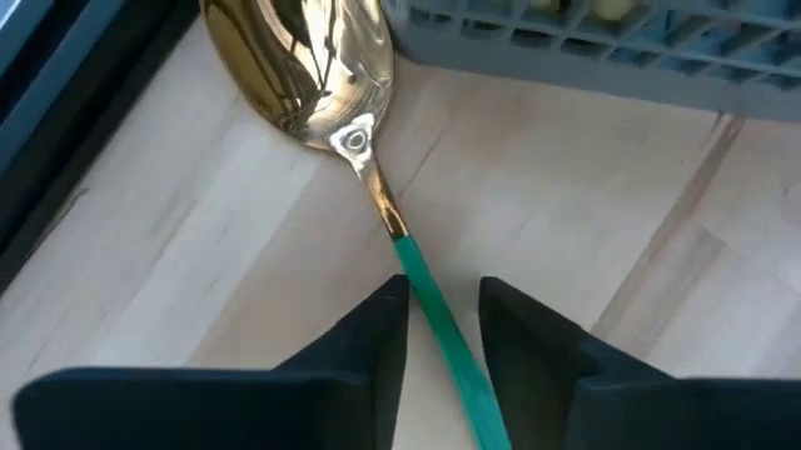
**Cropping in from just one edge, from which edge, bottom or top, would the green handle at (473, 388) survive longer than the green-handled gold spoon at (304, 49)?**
top

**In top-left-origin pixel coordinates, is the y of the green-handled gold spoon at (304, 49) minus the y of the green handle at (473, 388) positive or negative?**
negative

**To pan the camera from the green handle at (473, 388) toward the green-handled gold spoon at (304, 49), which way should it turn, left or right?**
left

